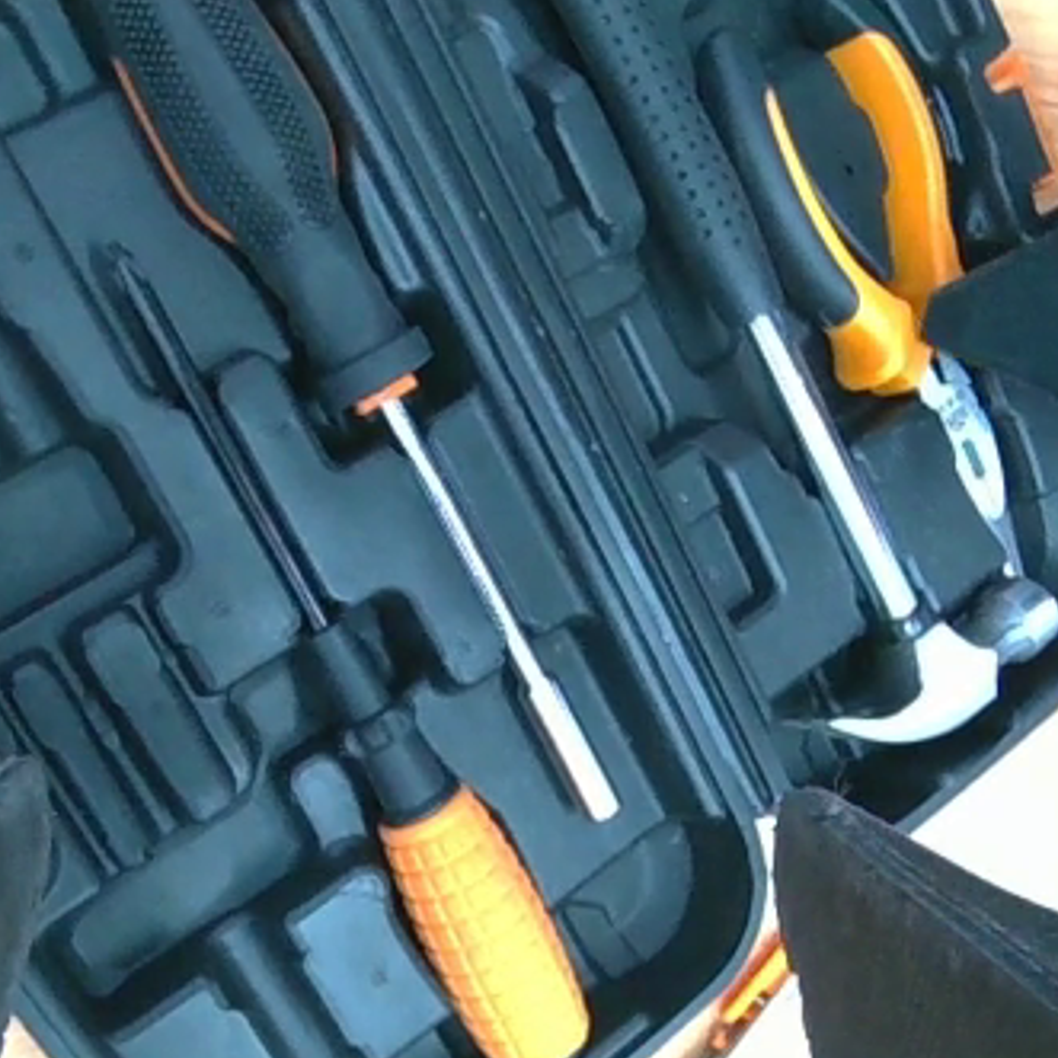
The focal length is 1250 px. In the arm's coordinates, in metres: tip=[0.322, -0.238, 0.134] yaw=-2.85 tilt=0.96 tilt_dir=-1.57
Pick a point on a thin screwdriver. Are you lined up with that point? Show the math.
Thin screwdriver: pixel (215, 87)
Spot straight below the gripper: (218, 759)
Error right in the image ≈ -0.008 m
Error up in the image ≈ 0.122 m
Image right, in the arm's axes = (cos(yaw), sin(yaw)) = (cos(-2.85), sin(-2.85)) = (-0.958, -0.287)
Image up, in the arm's axes = (-sin(yaw), cos(yaw)) = (0.287, -0.958)
Move = error right · image right + error up · image up = -0.008 · (-0.958, -0.287) + 0.122 · (0.287, -0.958) = (0.043, -0.115) m
New position = tip + move = (0.322, -0.238) + (0.043, -0.115) = (0.365, -0.353) m
Distance to move = √(0.043² + (-0.115)²) = 0.123 m
Lined up (within 0.02 m)? 0.123 ≥ 0.02, so no
